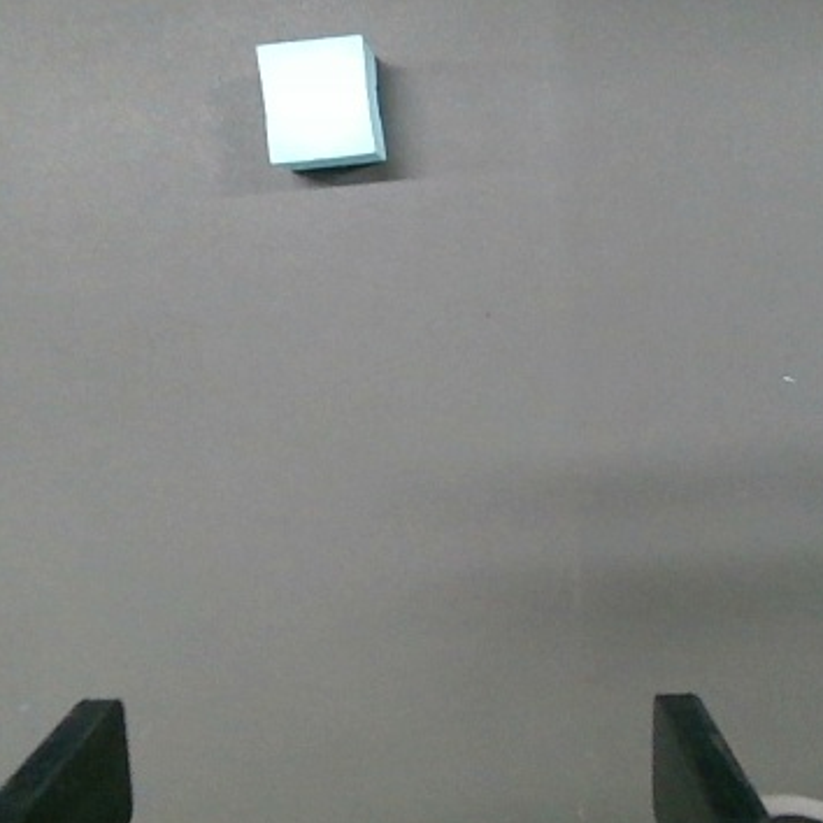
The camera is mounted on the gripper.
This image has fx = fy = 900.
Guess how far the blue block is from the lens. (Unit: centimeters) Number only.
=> 50.4
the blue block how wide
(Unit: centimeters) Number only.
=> 6.2
